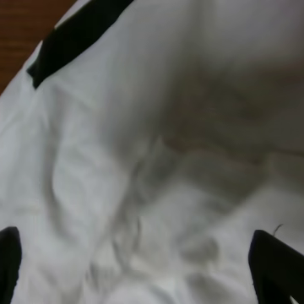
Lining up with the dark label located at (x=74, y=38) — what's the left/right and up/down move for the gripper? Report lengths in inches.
left: 1.5 inches / up: 2.5 inches
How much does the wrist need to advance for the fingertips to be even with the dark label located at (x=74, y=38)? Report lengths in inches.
4.2 inches
